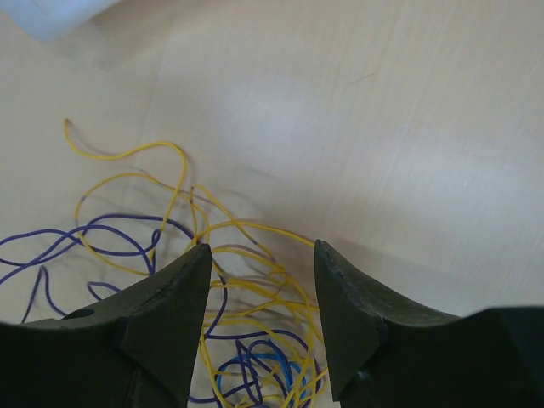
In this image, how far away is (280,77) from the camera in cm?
17.3

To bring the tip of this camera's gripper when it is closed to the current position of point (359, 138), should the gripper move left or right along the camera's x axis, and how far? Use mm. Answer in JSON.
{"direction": "right", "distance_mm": 48}

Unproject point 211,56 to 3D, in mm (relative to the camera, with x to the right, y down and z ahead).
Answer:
(-33, -80, 179)

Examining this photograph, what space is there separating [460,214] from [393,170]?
3.8 cm

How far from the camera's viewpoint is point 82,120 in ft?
0.656

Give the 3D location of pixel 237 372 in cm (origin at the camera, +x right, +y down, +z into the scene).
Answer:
(-2.1, 9.6, 19.4)

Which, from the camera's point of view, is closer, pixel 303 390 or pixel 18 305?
pixel 303 390

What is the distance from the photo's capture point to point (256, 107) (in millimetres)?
177

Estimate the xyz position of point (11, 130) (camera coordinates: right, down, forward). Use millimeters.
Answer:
(-167, -48, 212)

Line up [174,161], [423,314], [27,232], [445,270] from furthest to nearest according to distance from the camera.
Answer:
1. [27,232]
2. [174,161]
3. [445,270]
4. [423,314]

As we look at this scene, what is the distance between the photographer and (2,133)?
213 mm

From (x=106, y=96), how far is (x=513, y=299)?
242 mm

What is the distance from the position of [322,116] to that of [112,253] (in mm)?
148

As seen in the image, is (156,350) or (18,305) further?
(18,305)

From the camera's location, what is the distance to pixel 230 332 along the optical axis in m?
0.192

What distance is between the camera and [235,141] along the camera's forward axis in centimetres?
18.1

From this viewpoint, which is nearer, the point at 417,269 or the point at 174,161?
the point at 417,269

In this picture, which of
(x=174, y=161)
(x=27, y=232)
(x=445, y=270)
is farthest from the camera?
(x=27, y=232)

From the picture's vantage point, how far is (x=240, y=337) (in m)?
0.191

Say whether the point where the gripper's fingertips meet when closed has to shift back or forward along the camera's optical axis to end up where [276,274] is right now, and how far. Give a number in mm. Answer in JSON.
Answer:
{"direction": "forward", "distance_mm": 34}

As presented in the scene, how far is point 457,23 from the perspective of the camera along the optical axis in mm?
153

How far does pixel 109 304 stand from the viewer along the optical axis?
8.1 cm

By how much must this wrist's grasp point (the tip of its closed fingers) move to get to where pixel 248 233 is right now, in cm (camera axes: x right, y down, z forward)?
(-0.8, -0.4, 3.5)

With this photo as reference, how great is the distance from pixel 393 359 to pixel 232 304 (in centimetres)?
14.8

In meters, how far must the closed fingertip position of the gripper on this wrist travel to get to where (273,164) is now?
0.050

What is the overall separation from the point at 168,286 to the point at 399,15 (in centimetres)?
15.8

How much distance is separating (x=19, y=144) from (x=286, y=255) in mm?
183
